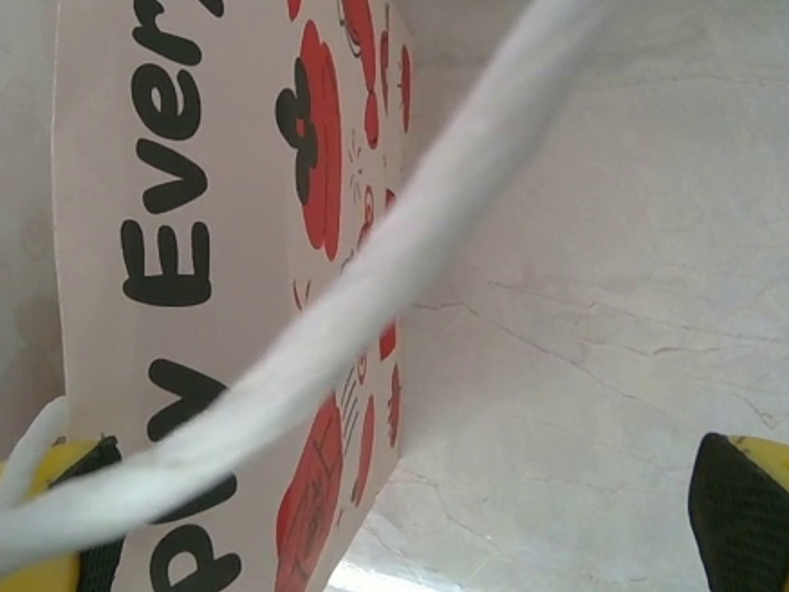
Relative to where the hand is now, is the bag at (188, 224) left or right?
Left
Which direction along the image's vertical axis must the gripper shift to point at the bag at (188, 224)?
Up
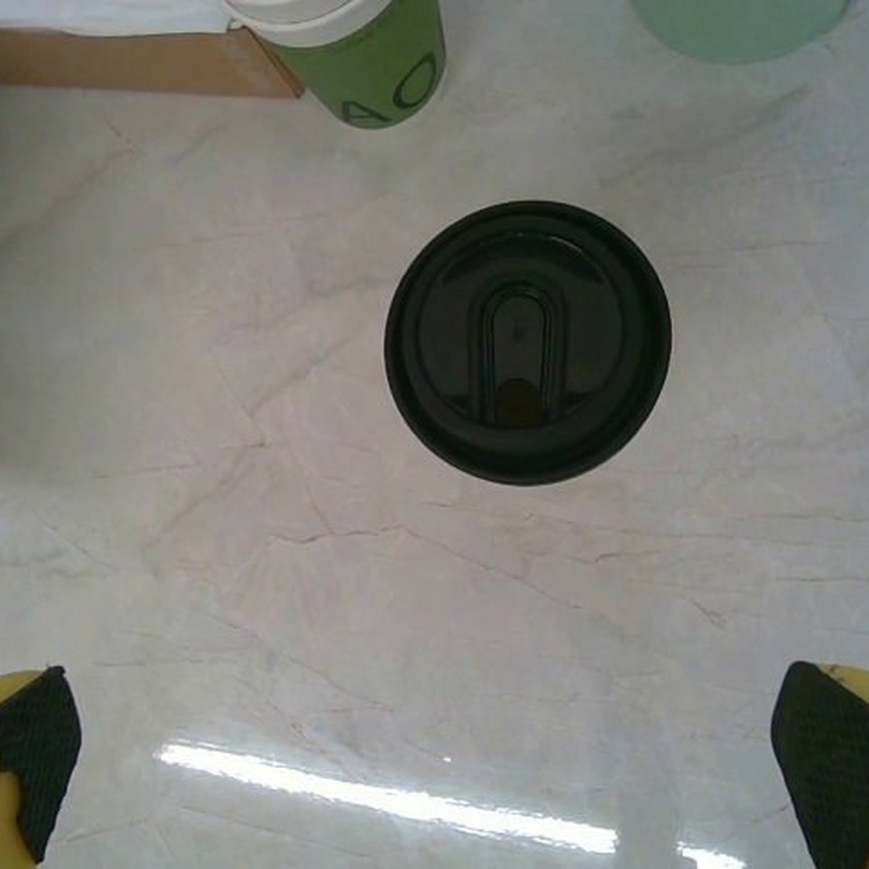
Relative to where the hand is now, is the takeout coffee at (529, 341) left or right?
Right
